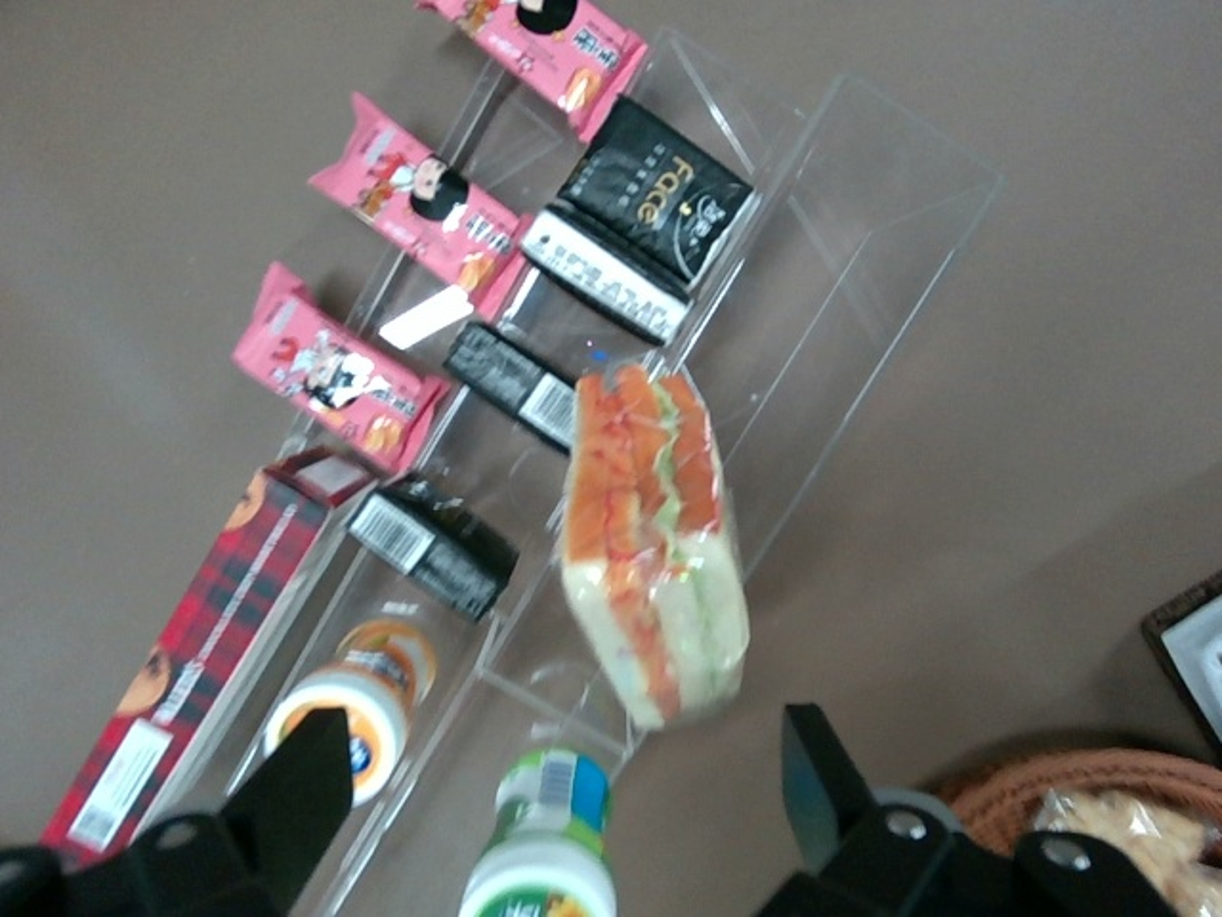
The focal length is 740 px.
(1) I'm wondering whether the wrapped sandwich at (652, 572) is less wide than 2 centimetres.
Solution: No.
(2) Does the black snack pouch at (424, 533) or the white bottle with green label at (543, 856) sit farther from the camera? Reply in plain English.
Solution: Seen from the camera, of the black snack pouch at (424, 533) and the white bottle with green label at (543, 856) the further one is the black snack pouch.
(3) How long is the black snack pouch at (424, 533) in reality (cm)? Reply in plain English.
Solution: Physically, the black snack pouch at (424, 533) is about 7.0 centimetres in length.
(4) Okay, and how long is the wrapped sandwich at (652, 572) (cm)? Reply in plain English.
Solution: Measured end to end, the wrapped sandwich at (652, 572) is approximately 13.0 centimetres.
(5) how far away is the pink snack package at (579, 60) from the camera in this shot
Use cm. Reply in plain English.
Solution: The z-distance from the camera to the pink snack package at (579, 60) is 36.6 centimetres.
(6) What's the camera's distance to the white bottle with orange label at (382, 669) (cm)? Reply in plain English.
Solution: The white bottle with orange label at (382, 669) is at a depth of 33.1 centimetres.
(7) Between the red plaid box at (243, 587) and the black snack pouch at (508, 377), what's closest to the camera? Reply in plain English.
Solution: For the red plaid box at (243, 587) versus the black snack pouch at (508, 377), closer to the camera is the black snack pouch.
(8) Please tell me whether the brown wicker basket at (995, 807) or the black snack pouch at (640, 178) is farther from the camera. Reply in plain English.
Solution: Depth comparison of the brown wicker basket at (995, 807) and the black snack pouch at (640, 178): the farther is the brown wicker basket.
